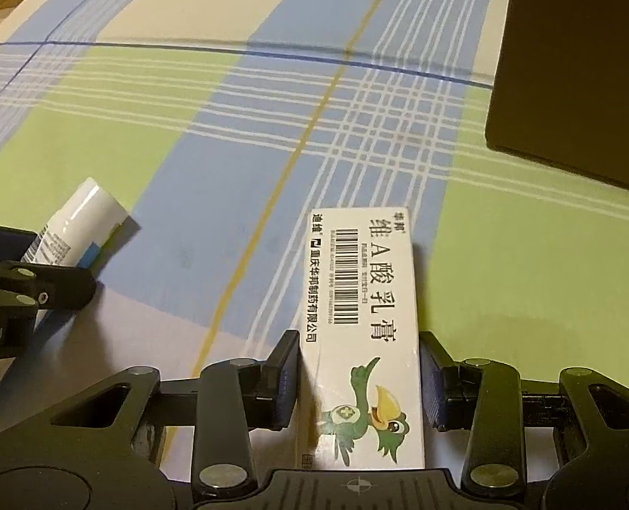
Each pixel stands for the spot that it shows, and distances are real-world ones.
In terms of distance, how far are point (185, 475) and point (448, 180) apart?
172 mm

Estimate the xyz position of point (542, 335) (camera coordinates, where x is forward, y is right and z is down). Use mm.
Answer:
(167, 90, 33)

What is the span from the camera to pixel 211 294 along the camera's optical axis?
0.196 m

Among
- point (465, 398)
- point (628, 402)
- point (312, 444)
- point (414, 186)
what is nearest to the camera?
point (628, 402)

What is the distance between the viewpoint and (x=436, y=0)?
0.288 m

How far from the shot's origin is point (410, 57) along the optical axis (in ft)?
0.851

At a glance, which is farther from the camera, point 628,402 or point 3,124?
point 3,124

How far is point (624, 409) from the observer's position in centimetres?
7.0

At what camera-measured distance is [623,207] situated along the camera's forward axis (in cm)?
19.0

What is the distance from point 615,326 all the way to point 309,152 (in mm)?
167

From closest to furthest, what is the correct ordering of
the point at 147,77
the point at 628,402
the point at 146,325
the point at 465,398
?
the point at 628,402 → the point at 465,398 → the point at 146,325 → the point at 147,77

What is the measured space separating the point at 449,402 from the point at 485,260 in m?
0.105

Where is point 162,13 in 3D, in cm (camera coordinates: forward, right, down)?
(32.6, -12.8, -19.4)

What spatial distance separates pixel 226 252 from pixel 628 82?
0.189 m

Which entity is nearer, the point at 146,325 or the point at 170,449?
the point at 170,449

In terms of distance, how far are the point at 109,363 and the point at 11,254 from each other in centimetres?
7.8

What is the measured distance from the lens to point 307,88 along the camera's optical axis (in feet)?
0.842

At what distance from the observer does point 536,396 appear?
85 millimetres

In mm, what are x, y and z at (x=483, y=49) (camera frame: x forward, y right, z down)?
(257, 104, -130)

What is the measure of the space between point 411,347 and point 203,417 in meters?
0.072

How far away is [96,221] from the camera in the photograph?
0.200 meters

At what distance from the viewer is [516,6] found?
14.6cm
